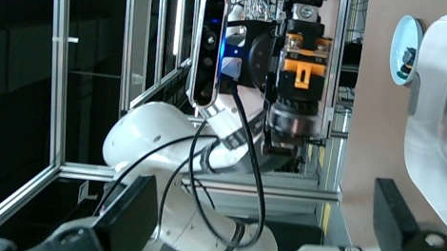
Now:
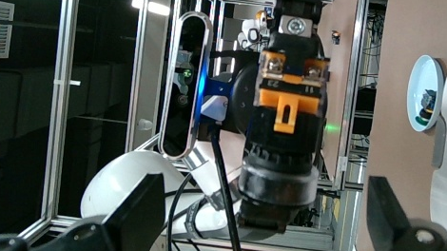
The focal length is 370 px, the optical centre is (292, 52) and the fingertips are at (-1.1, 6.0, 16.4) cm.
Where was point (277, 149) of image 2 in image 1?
[296, 99]
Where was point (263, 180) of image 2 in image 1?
[287, 119]
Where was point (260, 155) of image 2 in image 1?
[284, 103]
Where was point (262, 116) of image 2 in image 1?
[286, 77]
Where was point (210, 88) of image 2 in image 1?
[226, 51]
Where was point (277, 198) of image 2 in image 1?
[295, 130]
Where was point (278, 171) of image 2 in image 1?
[296, 113]
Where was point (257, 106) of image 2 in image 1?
[282, 71]
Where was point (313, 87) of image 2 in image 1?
[321, 58]
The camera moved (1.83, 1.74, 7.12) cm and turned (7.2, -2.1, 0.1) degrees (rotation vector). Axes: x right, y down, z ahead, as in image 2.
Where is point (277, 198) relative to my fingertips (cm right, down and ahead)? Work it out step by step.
Match in image 1: (295, 130)
Lens distortion: small
Corrected for the turn = (295, 130) rotated by (-7.2, 2.1, -0.1) degrees = (309, 180)
Parallax in x = 309 - 277 = 32 px
Pixels from centre = 309 - 292 = 17 px
Depth = (focal length × move right - pixels from centre × move ahead) / parallax = (370 × 1.83 - 17 × 7.12) / 32 = (677.1 - 121.04) / 32 = 556.06 / 32 = 17.4 cm
Right of the camera = (x - centre x) × depth / focal length = (277 - 292) × 17.4 / 370 = -0.7 cm
Down from the camera = (y - centre y) × depth / focal length = (198 - 52) × 17.4 / 370 = 6.9 cm
From the fingertips = (right, down, depth) - fingertips = (-0.7, 6.9, 17.4) - (-1.1, 6.0, 16.4) = (0.4, 0.9, 1.0) cm
Would closing now pinch that exact spot? maybe
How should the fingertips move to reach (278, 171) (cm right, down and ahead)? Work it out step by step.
Match in image 1: (296, 113)
Lens distortion: small
Corrected for the turn = (296, 113) rotated by (-7.2, 2.1, -0.1) degrees = (310, 162)
Parallax in x = 310 - 278 = 32 px
Pixels from centre = 310 - 292 = 18 px
Depth = (focal length × move right - pixels from centre × move ahead) / parallax = (370 × 1.83 - 18 × 7.12) / 32 = (677.1 - 128.16) / 32 = 548.94 / 32 = 17.2 cm
Right of the camera = (x - centre x) × depth / focal length = (278 - 292) × 17.2 / 370 = -0.7 cm
Down from the camera = (y - centre y) × depth / focal length = (171 - 52) × 17.2 / 370 = 5.5 cm
From the fingertips = (right, down, depth) - fingertips = (-0.7, 5.5, 17.2) - (-1.1, 6.0, 16.4) = (0.4, -0.5, 0.8) cm
Would closing now pinch that exact spot? maybe
